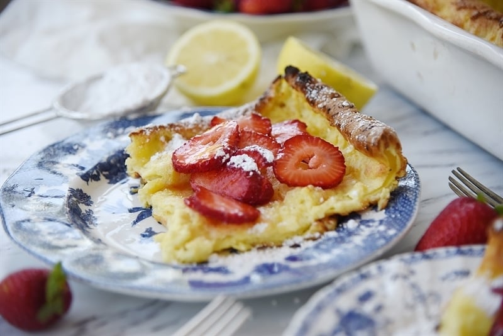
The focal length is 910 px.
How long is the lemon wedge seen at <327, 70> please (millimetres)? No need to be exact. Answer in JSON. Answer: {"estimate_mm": 64}
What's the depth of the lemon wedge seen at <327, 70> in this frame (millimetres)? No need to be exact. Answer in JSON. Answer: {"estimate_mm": 564}
